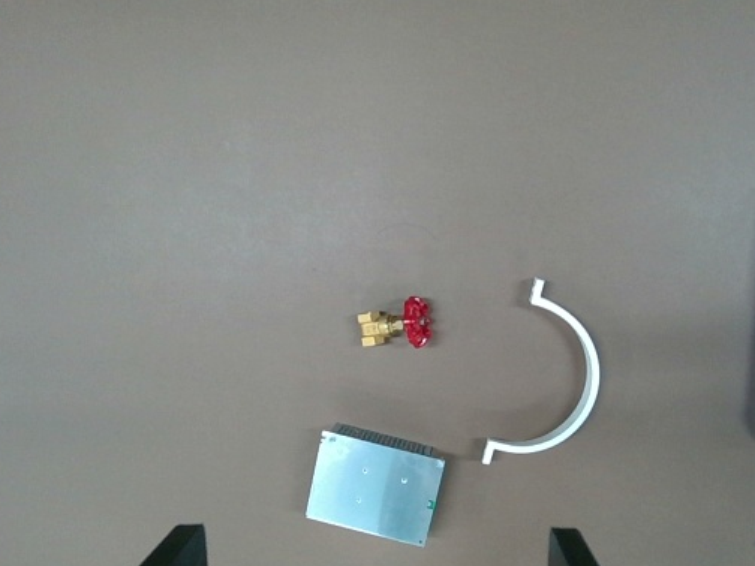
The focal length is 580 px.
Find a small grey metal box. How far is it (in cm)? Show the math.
Location: (376, 482)
Edges: (315, 468), (437, 499)
Span in pixels = sqrt((437 - 315)**2 + (499 - 468)**2) = 126 px
True span ~ 13.1 cm
Distance from the camera = focal length * true span / span in pixels = 580 * 13.1 / 126 = 60.3 cm
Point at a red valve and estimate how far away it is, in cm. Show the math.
Location: (417, 322)
Edges: (417, 297), (417, 348)
Span in pixels = 348 - 297 = 51 px
True span ~ 5.1 cm
Distance from the camera = focal length * true span / span in pixels = 580 * 5.1 / 51 = 58.0 cm
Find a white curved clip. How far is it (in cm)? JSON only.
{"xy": [550, 439], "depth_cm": 59.7}
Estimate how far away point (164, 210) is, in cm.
62.2
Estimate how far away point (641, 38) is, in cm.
56.0
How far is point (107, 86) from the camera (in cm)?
61.0
